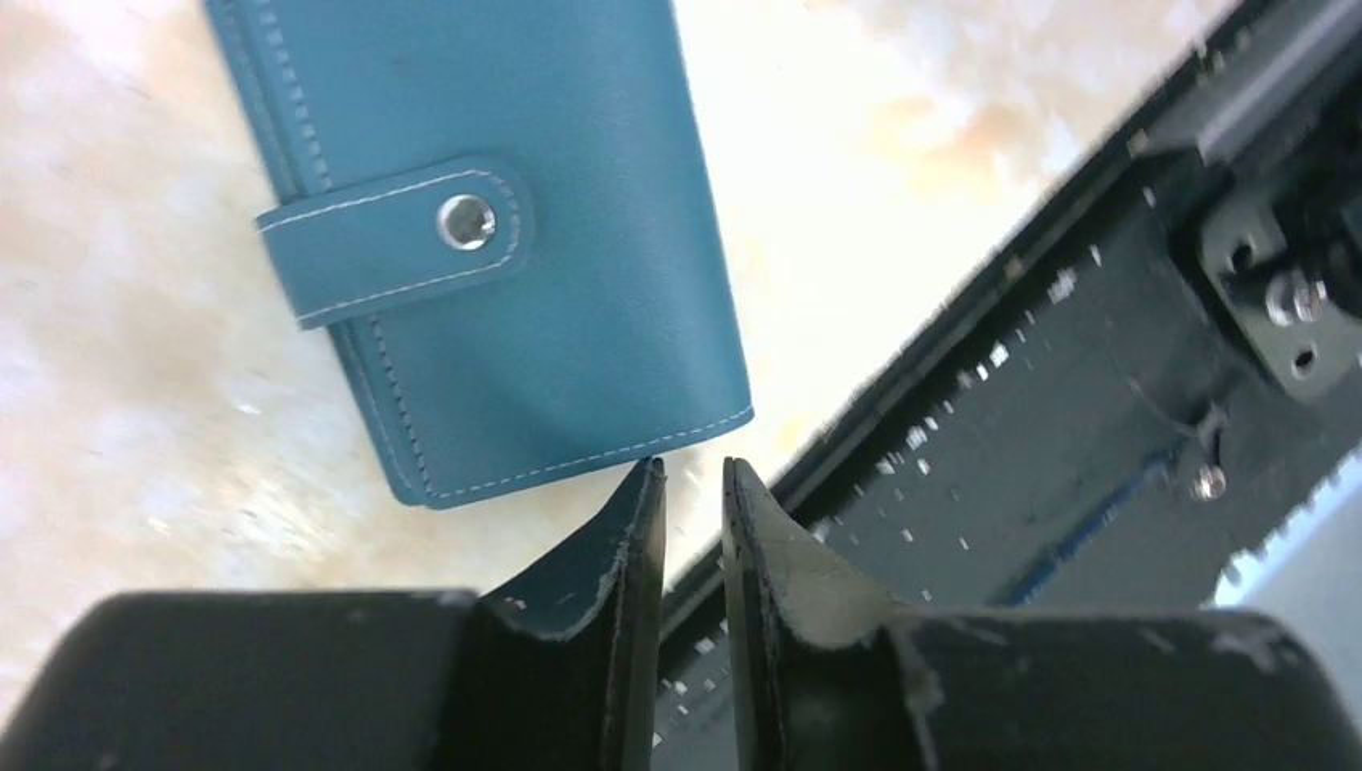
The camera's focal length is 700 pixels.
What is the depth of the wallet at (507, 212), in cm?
12.4
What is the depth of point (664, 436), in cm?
13.9
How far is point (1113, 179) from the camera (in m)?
0.180
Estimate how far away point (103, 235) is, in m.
0.129
